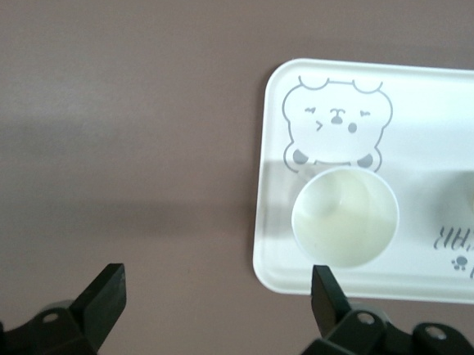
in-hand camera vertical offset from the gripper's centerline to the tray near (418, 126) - Up: 8.4 cm.
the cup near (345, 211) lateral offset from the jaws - Right: 11.4 cm.
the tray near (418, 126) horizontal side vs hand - Right.
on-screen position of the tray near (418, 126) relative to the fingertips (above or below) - Above.
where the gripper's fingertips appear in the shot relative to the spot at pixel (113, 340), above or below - Above.
